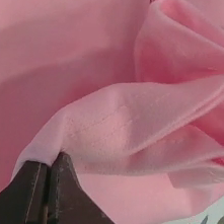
Question: For this image, determine the depth of the point at (31, 158).
Answer: From the viewpoint of this photo, the point at (31, 158) is 13.1 cm away.

Question: For this image, determine the depth of the point at (31, 186).
Answer: From the viewpoint of this photo, the point at (31, 186) is 10.3 cm away.

Question: For this image, determine the depth of the point at (128, 63).
Answer: From the viewpoint of this photo, the point at (128, 63) is 21.8 cm away.

Question: For this image, determine the depth of the point at (37, 192).
Answer: From the viewpoint of this photo, the point at (37, 192) is 10.0 cm away.

Question: For this image, determine the depth of the point at (101, 214).
Answer: From the viewpoint of this photo, the point at (101, 214) is 8.9 cm away.

Question: For this image, determine the depth of the point at (133, 112).
Answer: From the viewpoint of this photo, the point at (133, 112) is 15.1 cm away.

Question: Please give distance of the point at (31, 158) from the point at (101, 214).
Answer: The distance from the point at (31, 158) to the point at (101, 214) is 5.0 cm.

